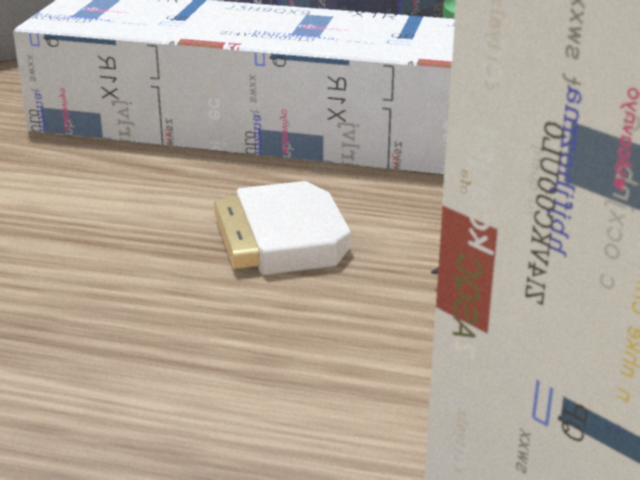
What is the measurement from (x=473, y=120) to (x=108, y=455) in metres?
0.130

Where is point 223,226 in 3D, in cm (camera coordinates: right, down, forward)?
(-2.9, -0.4, 32.4)

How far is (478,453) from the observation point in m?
0.186

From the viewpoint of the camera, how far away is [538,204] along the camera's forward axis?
15.7 cm

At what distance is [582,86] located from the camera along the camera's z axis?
14.5 centimetres

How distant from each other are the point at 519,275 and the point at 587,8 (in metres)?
0.043

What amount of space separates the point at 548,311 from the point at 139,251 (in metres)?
0.185

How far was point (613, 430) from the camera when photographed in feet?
0.532

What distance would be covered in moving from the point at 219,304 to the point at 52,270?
5.3cm

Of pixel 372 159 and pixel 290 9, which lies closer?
pixel 372 159

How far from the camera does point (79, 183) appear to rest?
0.364 m

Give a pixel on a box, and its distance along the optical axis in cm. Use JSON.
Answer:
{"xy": [242, 79], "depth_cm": 36.9}

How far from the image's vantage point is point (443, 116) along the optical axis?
0.359 metres

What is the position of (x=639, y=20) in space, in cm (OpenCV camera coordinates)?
(4.0, -2.7, 13.5)

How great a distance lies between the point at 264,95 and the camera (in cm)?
37.0

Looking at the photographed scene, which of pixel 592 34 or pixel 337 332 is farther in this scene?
pixel 337 332

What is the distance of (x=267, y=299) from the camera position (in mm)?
303
